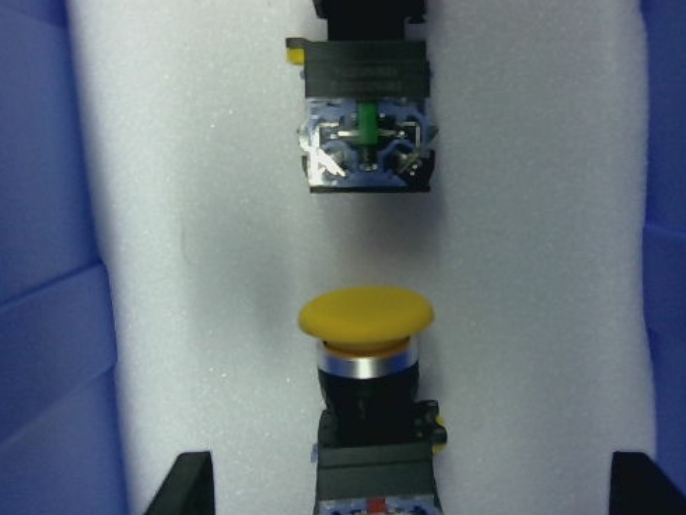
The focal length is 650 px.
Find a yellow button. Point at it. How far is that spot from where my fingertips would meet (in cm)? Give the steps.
Where the fingertips would meet: pixel (418, 465), depth ≈ 16.0 cm
Yellow button: pixel (371, 319), depth ≈ 17.8 cm
Forward = object depth − fingertip depth = 17.8 − 16.0 = 1.8 cm
Right of the fingertips ≈ -1.1 cm
Down from the fingertips ≈ -3.3 cm
Total distance = √(forward² + right² + down²) = √(1.8² + (-1.1)² + (-3.3)²) = 3.9 cm
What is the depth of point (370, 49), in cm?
16.6
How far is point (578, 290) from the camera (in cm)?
20.5
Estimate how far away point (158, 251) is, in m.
0.205
